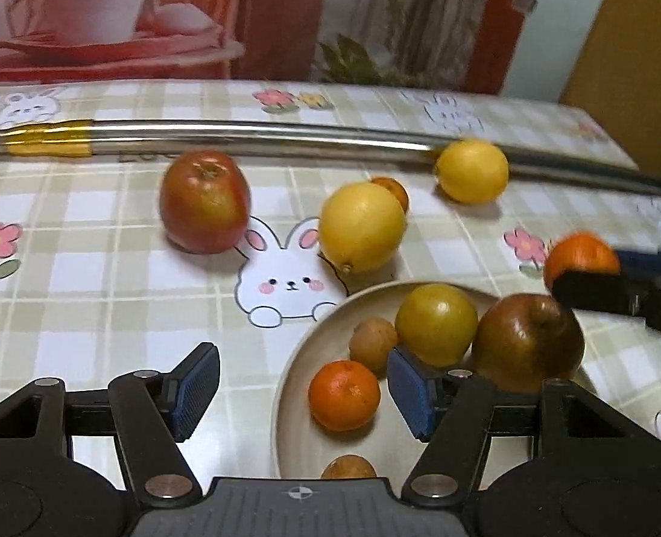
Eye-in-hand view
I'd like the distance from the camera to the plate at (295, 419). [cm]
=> Approximately 21.1 cm.
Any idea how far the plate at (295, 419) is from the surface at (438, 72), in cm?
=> Approximately 69.3 cm.
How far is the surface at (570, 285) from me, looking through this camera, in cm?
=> Approximately 17.2 cm.
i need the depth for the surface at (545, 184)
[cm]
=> Approximately 43.0 cm.
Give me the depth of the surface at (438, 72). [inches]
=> Approximately 28.5 in.
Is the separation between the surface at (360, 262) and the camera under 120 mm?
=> Nope.
